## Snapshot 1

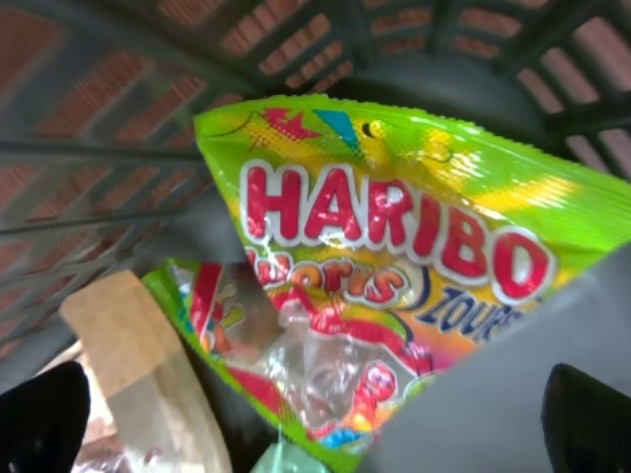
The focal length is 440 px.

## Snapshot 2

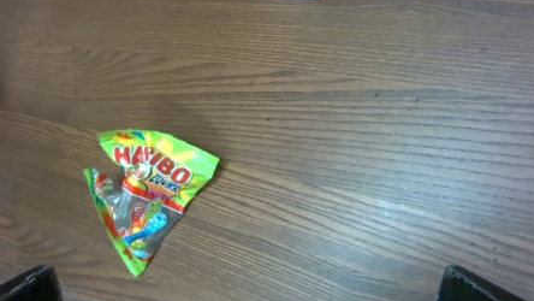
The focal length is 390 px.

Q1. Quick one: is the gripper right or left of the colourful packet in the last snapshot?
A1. right

